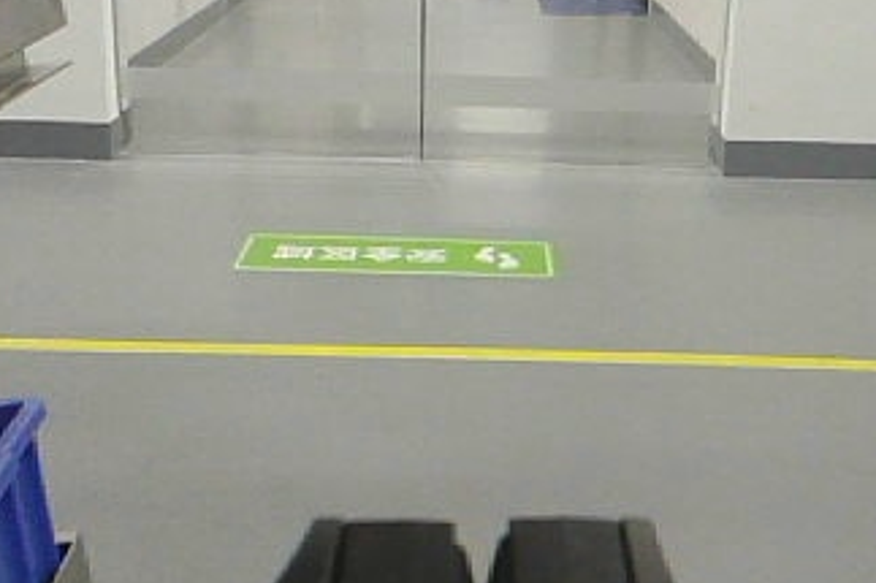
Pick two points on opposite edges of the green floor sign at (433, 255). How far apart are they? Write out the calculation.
Physical span: about 74.6 cm
Opposite edges: (243, 251), (552, 259)
Span in pixels = sqrt((552 - 243)^2 + (259 - 251)^2) = 309 px
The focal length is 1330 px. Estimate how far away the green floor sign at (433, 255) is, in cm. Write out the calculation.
Depth = focal length * physical span / span in pixels = 1330 * 74.6 / 309 = 321.1 cm
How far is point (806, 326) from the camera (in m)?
2.82
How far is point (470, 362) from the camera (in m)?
2.60
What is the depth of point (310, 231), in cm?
337.3
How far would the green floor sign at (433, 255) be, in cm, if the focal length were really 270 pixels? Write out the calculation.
Depth = focal length * physical span / span in pixels = 270 * 74.6 / 309 = 65.2 cm
